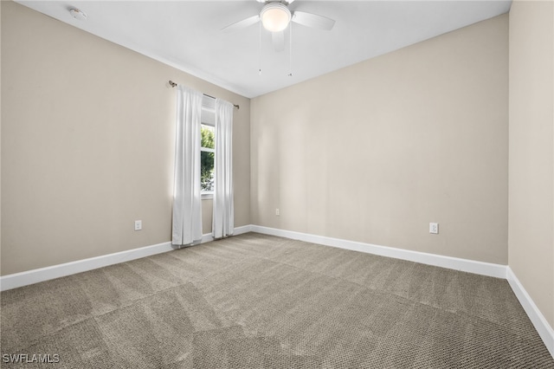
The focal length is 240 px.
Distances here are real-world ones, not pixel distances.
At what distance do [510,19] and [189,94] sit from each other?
3793 mm

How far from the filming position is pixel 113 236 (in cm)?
283

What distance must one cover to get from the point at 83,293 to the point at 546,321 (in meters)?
3.40

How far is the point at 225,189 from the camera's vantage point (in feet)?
13.5

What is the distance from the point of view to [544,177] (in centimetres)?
150

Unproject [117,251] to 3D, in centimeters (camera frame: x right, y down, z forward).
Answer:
(-192, 81, 286)

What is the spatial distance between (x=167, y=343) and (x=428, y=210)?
288 cm

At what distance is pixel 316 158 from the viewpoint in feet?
12.5

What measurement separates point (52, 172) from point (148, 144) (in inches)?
40.7

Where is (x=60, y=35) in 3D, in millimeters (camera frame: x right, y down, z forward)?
(-2232, -1528, 2443)

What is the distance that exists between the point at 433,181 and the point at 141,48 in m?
3.92

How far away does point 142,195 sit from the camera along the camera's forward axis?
3098 mm

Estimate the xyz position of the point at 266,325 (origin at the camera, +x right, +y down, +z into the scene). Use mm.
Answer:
(-74, 959, 1618)

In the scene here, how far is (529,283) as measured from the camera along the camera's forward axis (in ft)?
5.74

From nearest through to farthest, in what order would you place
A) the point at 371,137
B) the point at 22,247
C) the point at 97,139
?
1. the point at 22,247
2. the point at 97,139
3. the point at 371,137

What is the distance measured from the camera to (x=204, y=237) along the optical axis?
3828 millimetres

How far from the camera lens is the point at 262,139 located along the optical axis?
178 inches

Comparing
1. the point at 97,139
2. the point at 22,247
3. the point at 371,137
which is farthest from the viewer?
the point at 371,137

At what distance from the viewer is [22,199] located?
2.22 m

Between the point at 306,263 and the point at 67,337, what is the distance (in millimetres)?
2166

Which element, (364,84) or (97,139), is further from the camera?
(364,84)

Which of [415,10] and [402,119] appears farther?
[402,119]

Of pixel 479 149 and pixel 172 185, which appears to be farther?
pixel 172 185
